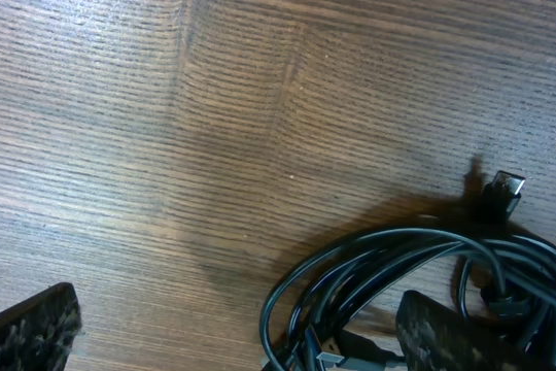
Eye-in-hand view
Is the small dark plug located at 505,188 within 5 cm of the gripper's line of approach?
No

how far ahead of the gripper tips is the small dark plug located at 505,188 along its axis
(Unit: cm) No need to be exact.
Around 4 cm forward.

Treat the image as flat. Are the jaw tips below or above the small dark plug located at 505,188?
The jaw tips appear below the small dark plug located at 505,188 in the image.

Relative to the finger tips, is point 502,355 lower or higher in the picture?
In the picture, point 502,355 appears lower than the finger tips.

